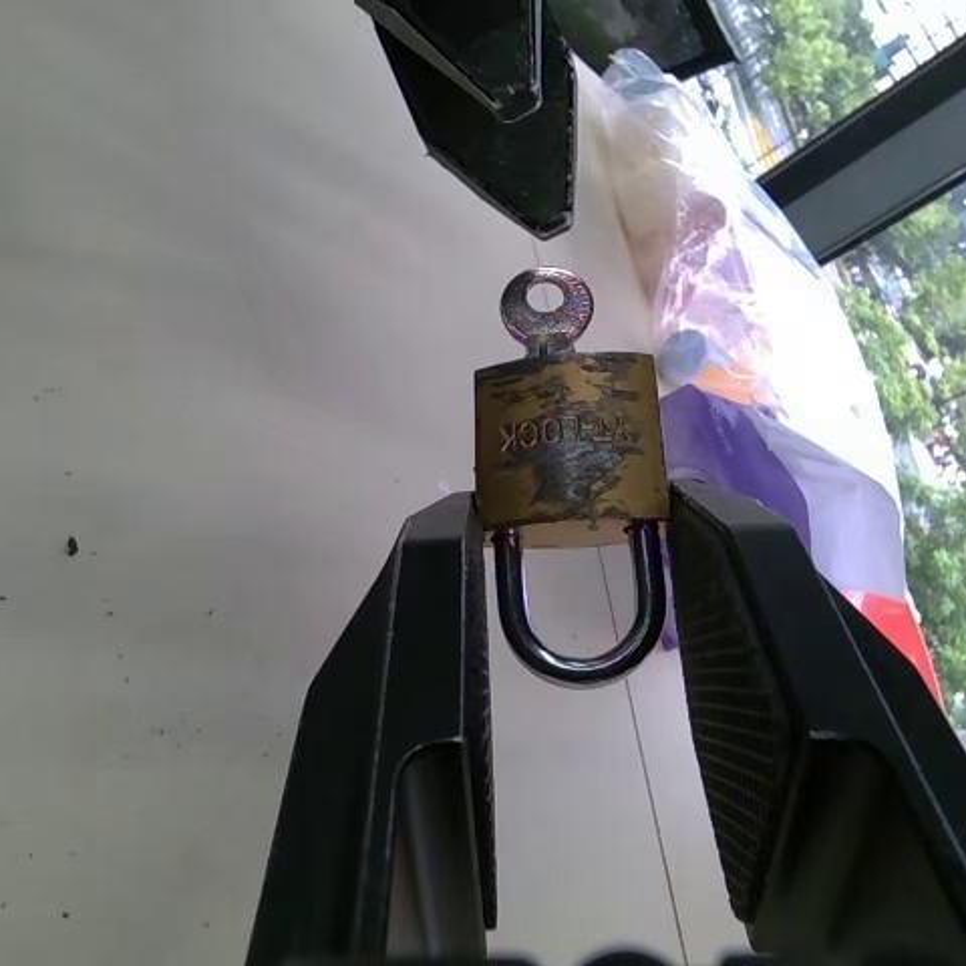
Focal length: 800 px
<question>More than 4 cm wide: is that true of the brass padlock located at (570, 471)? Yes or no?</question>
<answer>no</answer>
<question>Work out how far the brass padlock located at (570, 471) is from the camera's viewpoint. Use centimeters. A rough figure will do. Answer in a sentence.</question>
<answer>It's about 10 cm away.</answer>
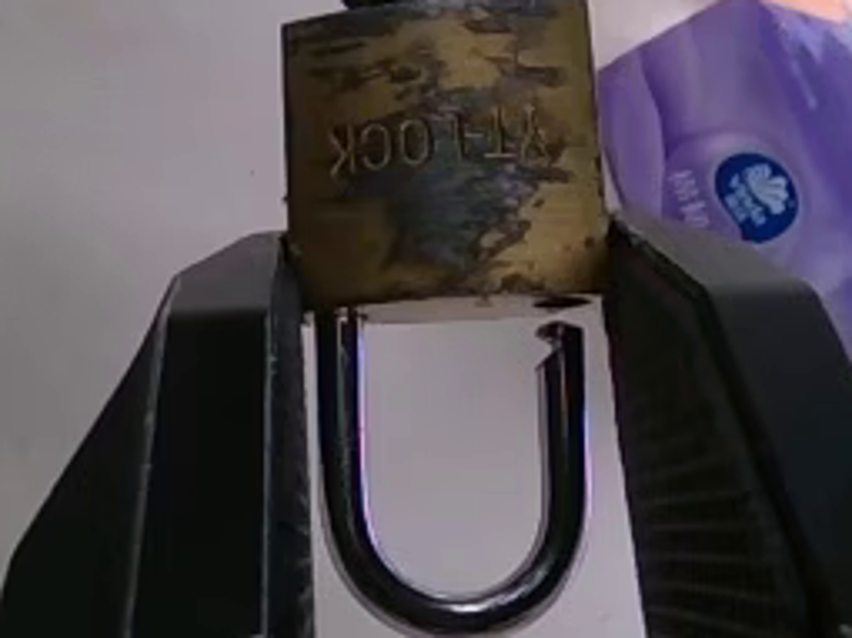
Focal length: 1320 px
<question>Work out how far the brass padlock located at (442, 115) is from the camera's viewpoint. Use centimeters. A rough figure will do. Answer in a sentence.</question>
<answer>It's about 10 cm away.</answer>
